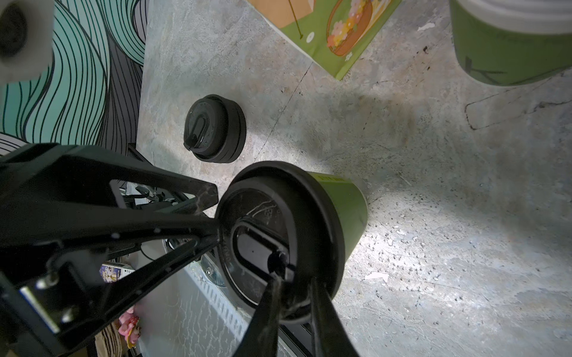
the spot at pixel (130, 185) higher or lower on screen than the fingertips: higher
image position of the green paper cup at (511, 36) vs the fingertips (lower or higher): higher
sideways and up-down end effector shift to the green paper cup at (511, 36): right by 79 millimeters, up by 98 millimeters
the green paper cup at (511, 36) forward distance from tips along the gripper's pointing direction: 24 millimeters
